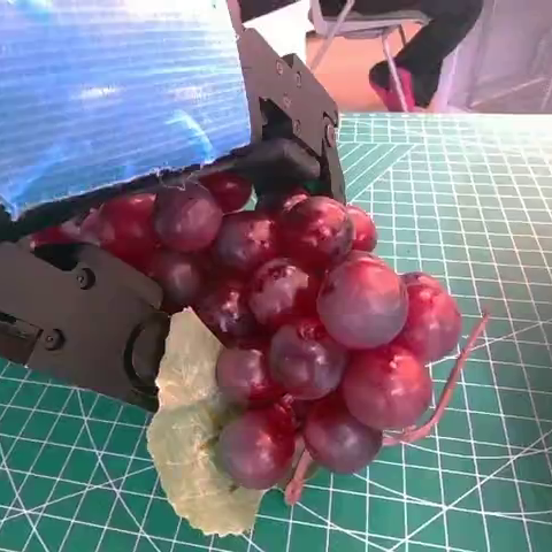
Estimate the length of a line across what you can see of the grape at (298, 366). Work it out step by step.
Physical size ~ 1.5 cm
Edges: (280, 385), (328, 337)
Apparent size = sqrt((328 - 280)**2 + (385 - 337)**2) = 68 px
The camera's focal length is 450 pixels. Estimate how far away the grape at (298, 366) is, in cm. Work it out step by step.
Distance = focal length * physical size / apparent size = 450 * 1.5 / 68 = 9.9 cm
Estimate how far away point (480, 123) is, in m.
0.279
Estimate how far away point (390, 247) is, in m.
0.196
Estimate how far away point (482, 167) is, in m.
0.241
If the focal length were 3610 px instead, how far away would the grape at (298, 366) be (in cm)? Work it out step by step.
Distance = focal length * physical size / apparent size = 3610 * 1.5 / 68 = 79.6 cm
